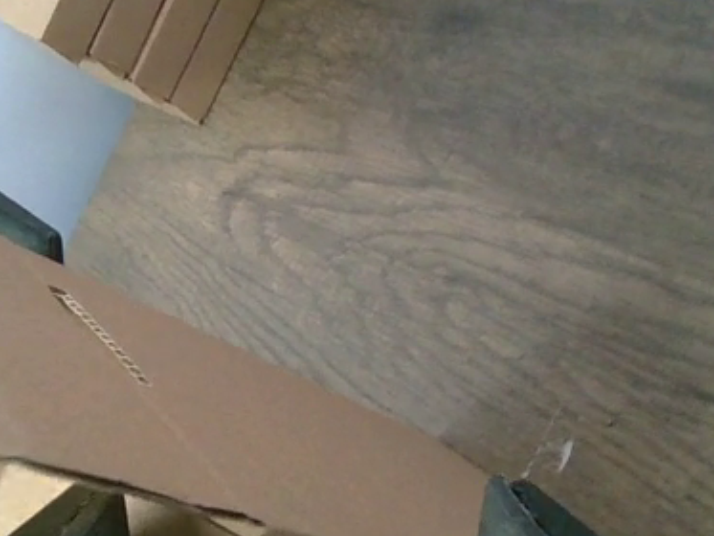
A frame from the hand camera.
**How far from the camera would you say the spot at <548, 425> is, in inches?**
11.4 in

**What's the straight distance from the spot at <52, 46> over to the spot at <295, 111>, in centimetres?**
16.5 cm

